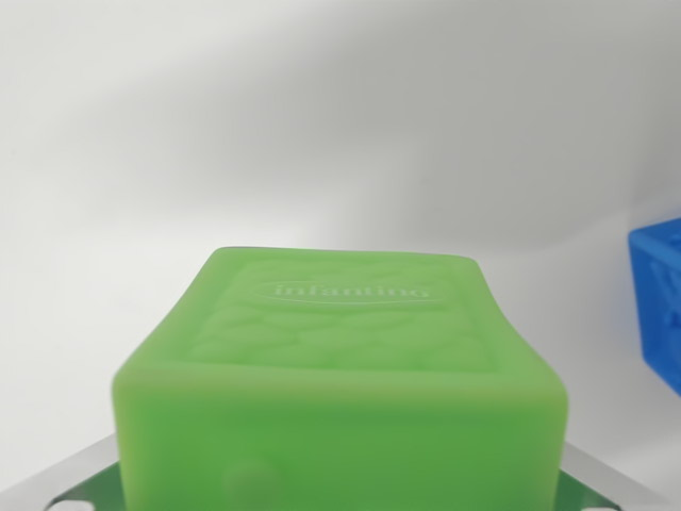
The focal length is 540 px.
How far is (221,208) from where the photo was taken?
0.647ft

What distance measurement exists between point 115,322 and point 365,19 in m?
0.145

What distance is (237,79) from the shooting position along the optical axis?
0.604 ft

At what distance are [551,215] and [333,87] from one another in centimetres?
9.0

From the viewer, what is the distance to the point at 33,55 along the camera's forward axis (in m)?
0.182

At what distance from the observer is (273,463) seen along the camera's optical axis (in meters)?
0.067

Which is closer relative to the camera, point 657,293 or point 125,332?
point 657,293

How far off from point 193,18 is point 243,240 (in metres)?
0.076

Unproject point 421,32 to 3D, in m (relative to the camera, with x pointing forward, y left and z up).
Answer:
(0.179, -0.024, 0.074)

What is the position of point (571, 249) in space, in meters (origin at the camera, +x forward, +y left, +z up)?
(0.200, -0.082, 0.003)

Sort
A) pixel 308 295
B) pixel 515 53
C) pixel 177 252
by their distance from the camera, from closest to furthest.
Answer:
pixel 308 295, pixel 515 53, pixel 177 252

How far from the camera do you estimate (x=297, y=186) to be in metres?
0.195

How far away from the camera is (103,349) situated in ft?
0.701

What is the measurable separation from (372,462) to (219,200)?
146 millimetres

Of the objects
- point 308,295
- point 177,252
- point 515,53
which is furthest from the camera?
point 177,252

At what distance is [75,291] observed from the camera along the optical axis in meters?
0.207

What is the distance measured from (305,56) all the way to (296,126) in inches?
0.90

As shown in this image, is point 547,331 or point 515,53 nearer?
point 515,53

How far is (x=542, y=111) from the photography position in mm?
186

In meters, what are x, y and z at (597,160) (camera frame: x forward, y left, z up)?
(0.191, -0.087, 0.034)

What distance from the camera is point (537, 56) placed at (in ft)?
0.594

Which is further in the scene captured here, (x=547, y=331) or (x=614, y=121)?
(x=547, y=331)

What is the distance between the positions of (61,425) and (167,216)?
102 millimetres
